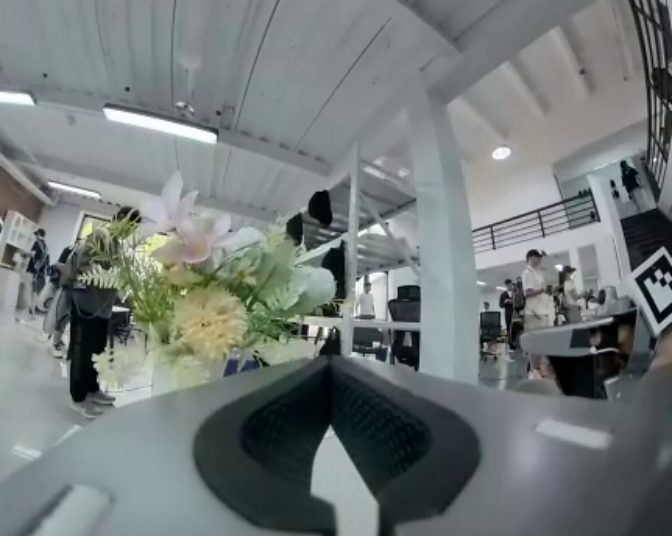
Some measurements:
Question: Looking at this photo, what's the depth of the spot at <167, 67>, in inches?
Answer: The depth is 55.9 in.

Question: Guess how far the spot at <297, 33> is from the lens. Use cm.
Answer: It's 128.0 cm away.

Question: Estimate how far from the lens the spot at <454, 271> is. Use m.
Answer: It's about 1.150 m away.

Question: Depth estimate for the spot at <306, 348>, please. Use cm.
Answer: I'd say 126.6 cm.

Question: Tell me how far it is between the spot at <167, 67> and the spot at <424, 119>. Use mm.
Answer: Roughly 2347 mm.

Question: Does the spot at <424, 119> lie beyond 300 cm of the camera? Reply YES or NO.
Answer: NO

